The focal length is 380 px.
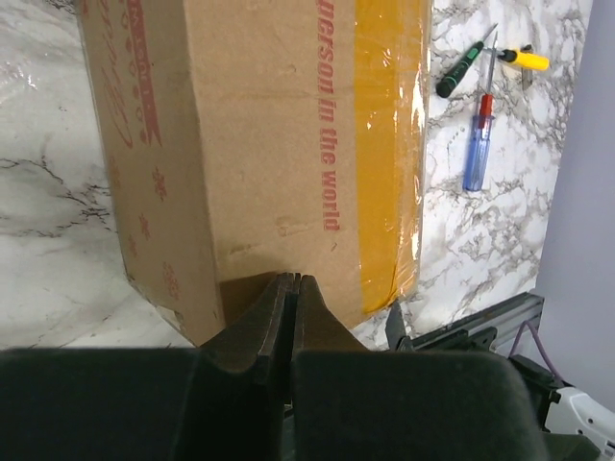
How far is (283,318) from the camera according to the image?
0.097 metres

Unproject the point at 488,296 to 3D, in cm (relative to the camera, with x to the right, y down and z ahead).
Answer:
(29.5, 10.2, 62.3)

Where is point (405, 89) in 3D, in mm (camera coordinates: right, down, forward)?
(44, -68, 175)

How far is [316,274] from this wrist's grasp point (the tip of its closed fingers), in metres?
0.014

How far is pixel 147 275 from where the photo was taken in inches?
8.03

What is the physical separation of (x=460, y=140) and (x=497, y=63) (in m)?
0.121

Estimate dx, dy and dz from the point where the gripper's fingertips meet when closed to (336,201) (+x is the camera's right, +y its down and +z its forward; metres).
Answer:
(0.018, -0.033, 0.011)

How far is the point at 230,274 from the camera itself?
5.28 inches

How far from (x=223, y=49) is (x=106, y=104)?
11.2 centimetres

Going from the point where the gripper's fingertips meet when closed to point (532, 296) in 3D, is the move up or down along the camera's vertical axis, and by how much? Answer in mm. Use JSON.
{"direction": "down", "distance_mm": 106}

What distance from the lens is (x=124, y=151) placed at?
18.7 centimetres

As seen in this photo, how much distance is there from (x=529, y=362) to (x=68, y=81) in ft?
1.985

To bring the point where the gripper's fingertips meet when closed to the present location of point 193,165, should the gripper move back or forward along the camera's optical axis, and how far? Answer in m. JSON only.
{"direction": "back", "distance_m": 0.022}

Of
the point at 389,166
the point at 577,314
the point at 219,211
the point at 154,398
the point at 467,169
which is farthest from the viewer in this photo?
the point at 577,314

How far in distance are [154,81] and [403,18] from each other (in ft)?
0.361

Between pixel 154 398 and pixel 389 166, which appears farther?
pixel 389 166

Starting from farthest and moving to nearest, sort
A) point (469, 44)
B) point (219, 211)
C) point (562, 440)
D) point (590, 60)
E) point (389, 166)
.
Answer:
point (590, 60) > point (469, 44) > point (562, 440) > point (389, 166) > point (219, 211)

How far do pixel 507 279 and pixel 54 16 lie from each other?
69.6 cm

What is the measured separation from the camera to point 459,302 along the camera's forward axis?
1.838 ft

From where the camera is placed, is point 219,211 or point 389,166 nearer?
point 219,211

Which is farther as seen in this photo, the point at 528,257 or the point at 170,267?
the point at 528,257

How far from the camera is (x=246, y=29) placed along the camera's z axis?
0.400 feet

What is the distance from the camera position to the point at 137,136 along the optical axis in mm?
166

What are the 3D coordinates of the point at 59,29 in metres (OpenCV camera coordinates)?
(-0.134, -0.110, 0.199)

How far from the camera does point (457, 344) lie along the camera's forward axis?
56.5 cm

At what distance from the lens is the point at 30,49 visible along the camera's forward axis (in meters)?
0.193

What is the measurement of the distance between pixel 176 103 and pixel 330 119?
0.058 metres
